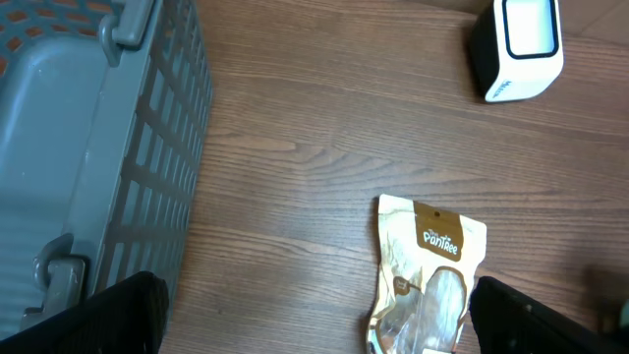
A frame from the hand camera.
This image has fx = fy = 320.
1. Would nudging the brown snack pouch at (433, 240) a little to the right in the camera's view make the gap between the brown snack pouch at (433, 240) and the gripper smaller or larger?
larger
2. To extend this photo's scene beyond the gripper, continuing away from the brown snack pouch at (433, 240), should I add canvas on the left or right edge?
left
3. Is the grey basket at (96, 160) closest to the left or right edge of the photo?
left
